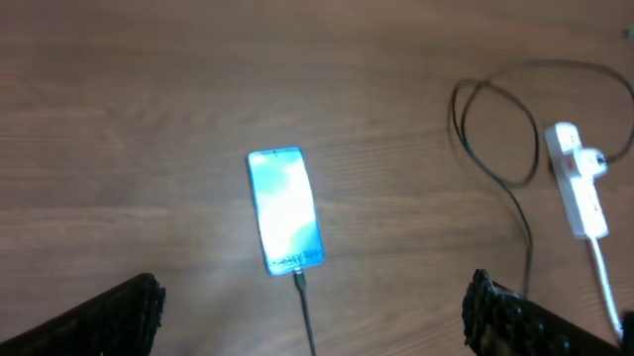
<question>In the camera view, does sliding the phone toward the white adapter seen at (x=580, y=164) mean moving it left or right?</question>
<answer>Right</answer>
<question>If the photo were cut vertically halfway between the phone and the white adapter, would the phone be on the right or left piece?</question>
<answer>Left</answer>
